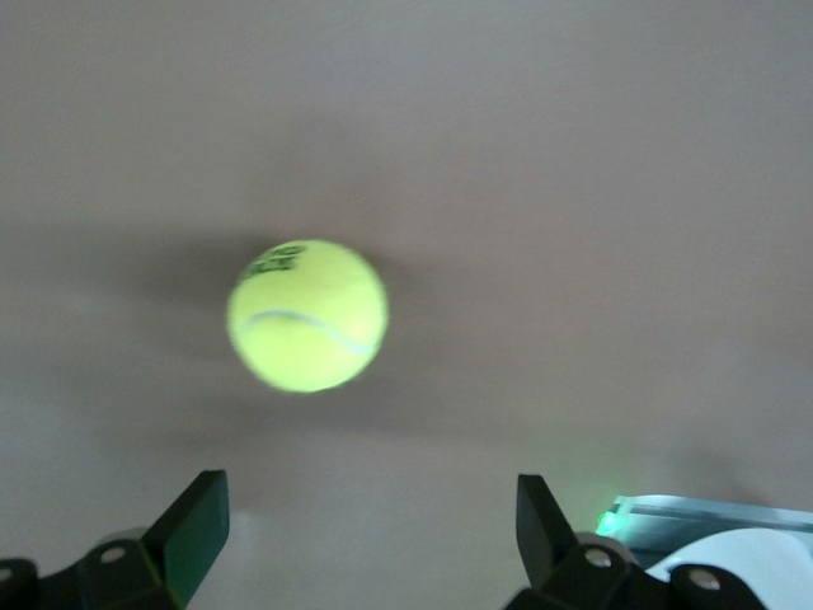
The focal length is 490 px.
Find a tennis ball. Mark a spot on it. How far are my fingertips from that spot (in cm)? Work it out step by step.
Where the fingertips would meet: pixel (377, 486), depth ~ 16.4 cm
Tennis ball: pixel (306, 318), depth ~ 19.2 cm
Forward = object depth - fingertip depth = 19.2 - 16.4 = 2.8 cm
Right of the fingertips ~ -2.9 cm
Down from the fingertips ~ -5.5 cm
Distance = sqrt(forward**2 + right**2 + down**2) = sqrt(2.8**2 + (-2.9)**2 + (-5.5)**2) = 6.8 cm
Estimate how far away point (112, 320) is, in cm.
24.9
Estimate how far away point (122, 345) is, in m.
0.254
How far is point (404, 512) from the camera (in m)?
0.315
